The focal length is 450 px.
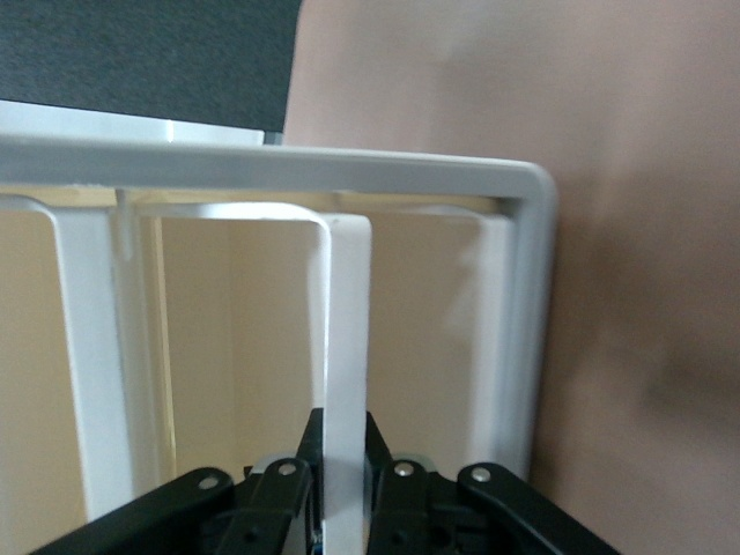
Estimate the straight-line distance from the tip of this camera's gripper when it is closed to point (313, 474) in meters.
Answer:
0.040

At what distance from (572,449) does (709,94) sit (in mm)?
129

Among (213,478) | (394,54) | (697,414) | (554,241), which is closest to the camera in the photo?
(213,478)

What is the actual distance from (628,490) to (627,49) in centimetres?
15.0

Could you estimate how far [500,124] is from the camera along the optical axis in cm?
20.8

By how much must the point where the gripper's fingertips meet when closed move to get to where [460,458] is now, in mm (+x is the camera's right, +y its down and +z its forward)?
(57, 33, 77)

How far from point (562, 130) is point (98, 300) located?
171 millimetres

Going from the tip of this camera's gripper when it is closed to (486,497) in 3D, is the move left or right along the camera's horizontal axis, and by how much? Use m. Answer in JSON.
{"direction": "right", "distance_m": 0.037}

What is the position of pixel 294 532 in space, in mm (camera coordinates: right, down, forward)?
(-16, 51, 91)

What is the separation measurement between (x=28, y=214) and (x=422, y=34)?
0.229 metres

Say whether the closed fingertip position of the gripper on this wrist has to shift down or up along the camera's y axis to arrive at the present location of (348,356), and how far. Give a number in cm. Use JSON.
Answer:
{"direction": "up", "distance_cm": 4.3}

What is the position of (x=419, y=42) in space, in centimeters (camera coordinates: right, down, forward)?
(2.8, -14.6, 27.0)

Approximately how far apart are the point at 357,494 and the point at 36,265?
7.31 inches

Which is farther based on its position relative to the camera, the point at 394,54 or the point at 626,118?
the point at 394,54

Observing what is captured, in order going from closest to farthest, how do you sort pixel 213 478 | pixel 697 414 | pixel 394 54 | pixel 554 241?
pixel 213 478
pixel 697 414
pixel 554 241
pixel 394 54

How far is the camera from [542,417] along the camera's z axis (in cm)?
18.8

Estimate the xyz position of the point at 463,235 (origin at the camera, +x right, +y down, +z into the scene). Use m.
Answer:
(0.040, -0.021, 0.200)

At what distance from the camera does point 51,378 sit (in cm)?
22.1

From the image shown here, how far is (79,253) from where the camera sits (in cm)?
11.6

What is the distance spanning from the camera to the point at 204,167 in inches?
4.69

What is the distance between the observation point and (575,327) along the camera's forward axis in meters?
0.172

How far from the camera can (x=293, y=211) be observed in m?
0.128

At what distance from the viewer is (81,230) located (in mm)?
115

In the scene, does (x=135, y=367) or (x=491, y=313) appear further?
(x=491, y=313)

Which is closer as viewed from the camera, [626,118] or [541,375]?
[626,118]

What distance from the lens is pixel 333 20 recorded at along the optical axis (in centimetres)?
40.5
